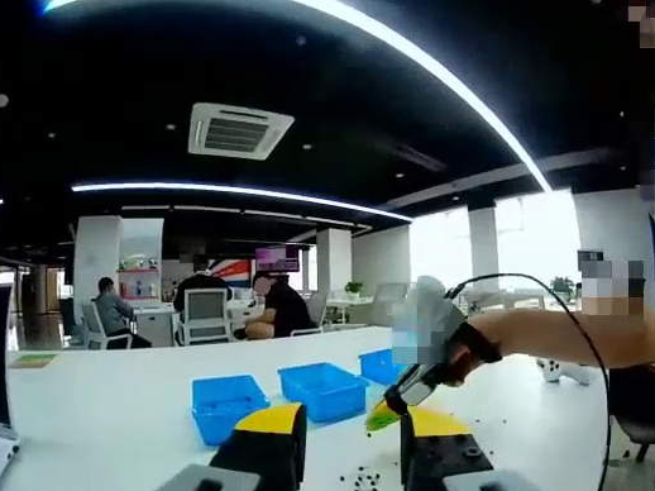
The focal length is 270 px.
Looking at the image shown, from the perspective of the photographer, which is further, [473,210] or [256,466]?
[473,210]

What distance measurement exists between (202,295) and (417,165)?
10.712 ft

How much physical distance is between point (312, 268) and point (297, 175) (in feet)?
7.933

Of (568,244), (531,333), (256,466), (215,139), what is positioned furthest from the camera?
(568,244)

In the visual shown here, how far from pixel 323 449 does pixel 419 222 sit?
18.554ft

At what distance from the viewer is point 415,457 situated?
0.057 m

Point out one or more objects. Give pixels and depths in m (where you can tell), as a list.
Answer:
- resistors [362,476]: 0.222 m
- bins [325,387]
- cable [601,361]

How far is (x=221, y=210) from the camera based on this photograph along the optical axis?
489.9 centimetres

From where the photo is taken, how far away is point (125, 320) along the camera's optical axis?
6.886ft

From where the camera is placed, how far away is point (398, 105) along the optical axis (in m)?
2.351

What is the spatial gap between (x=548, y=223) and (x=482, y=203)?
1.383 metres

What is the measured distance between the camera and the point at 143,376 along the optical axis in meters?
0.529

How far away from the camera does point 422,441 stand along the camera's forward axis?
6.4 cm

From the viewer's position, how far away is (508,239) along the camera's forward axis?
4046 mm

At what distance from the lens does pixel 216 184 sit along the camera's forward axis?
371.8cm

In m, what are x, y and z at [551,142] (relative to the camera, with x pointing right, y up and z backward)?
(2.828, 1.521, -2.371)

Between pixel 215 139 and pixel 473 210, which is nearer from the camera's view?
pixel 215 139

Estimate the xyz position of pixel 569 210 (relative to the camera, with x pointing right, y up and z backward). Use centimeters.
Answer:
(404.3, 82.2, -312.4)
